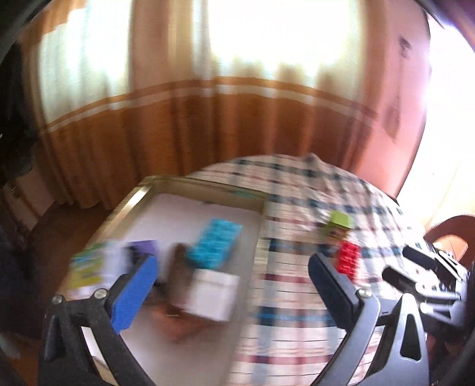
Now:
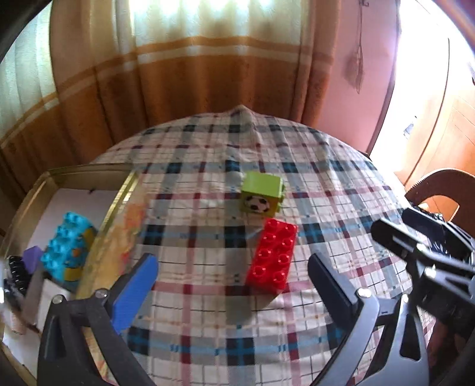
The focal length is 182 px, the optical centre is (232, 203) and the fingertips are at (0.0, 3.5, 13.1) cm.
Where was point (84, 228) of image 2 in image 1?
[238, 234]
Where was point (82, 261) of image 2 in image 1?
[229, 257]
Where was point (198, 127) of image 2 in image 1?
[283, 167]
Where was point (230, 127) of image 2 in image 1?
[307, 171]
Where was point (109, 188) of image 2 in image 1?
[229, 204]
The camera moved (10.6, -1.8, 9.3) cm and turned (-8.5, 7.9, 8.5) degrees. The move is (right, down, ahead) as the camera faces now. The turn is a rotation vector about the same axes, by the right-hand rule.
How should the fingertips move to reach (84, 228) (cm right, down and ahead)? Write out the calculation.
Same point in image 1: (238, 234)
Lens distortion: too large to triangulate
Estimated depth ≈ 11.9 cm
Right of the camera ≈ -13.0 cm
Down from the camera ≈ 2.3 cm
From the fingertips = (right, down, depth) - fingertips = (-13.0, 2.3, 11.9) - (0.0, 3.5, 13.1) = (-13.0, -1.2, -1.2) cm
Between the fingers? no
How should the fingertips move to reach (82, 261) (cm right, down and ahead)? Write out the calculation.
Same point in image 1: (229, 257)
Lens distortion: too large to triangulate
Estimated depth ≈ 11.5 cm
Right of the camera ≈ -13.4 cm
Down from the camera ≈ 5.2 cm
From the fingertips = (right, down, depth) - fingertips = (-13.4, 5.2, 11.5) - (0.0, 3.5, 13.1) = (-13.4, 1.7, -1.6) cm
Between the fingers? no
